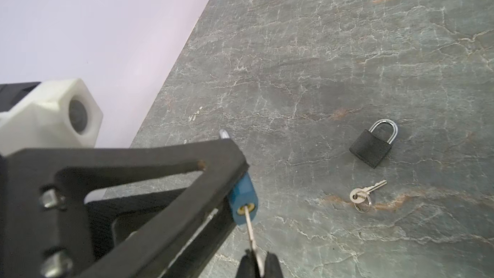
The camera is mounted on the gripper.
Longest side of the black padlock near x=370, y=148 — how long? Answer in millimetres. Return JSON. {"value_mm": 54}
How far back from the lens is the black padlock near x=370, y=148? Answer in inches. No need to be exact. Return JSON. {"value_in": 10}
